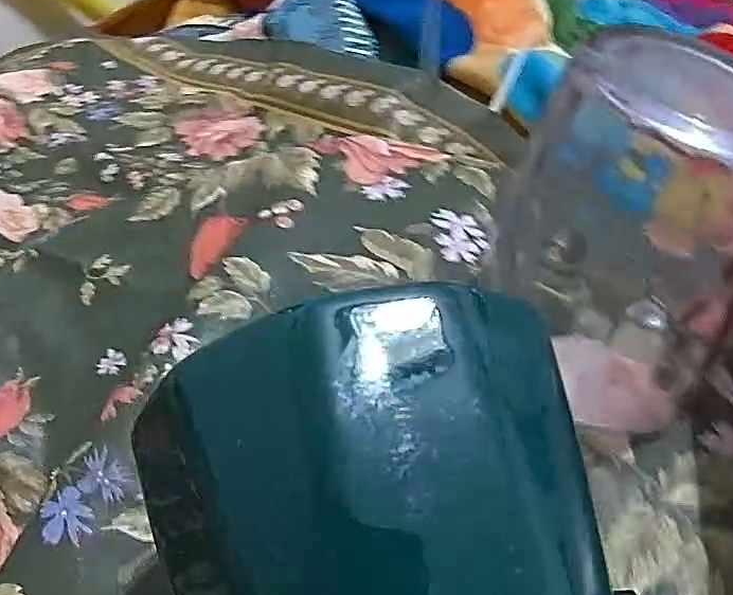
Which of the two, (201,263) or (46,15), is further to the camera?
(46,15)

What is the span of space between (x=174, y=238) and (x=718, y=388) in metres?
0.176

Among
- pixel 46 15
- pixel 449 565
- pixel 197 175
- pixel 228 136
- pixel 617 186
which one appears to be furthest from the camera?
pixel 46 15

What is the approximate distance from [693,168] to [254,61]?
1.261 feet

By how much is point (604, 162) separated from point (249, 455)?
8.9 cm

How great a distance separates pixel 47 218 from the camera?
0.871 feet

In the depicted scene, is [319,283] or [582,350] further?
[319,283]

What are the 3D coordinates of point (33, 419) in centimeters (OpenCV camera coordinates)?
(-10.3, 3.3, 18.0)

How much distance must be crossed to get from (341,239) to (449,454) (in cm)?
13.1

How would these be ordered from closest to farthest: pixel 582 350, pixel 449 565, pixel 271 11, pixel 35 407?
1. pixel 449 565
2. pixel 582 350
3. pixel 35 407
4. pixel 271 11

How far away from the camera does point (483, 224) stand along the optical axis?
0.206 m

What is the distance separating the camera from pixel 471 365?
0.260 ft

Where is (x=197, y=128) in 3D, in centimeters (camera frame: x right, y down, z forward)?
(-11.1, -11.5, 41.6)

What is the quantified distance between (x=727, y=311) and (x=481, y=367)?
86mm

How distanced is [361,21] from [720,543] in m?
0.401

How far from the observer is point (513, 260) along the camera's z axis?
0.156 metres

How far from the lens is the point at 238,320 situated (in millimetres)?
174

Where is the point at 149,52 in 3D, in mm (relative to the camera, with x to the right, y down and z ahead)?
(-172, -203, 480)

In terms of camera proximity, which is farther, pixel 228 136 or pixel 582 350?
pixel 228 136

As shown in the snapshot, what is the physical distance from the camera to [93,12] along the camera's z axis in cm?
113.3

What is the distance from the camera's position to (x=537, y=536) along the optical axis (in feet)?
0.243

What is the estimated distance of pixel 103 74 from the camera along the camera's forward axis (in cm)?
45.4

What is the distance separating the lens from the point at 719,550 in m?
0.131
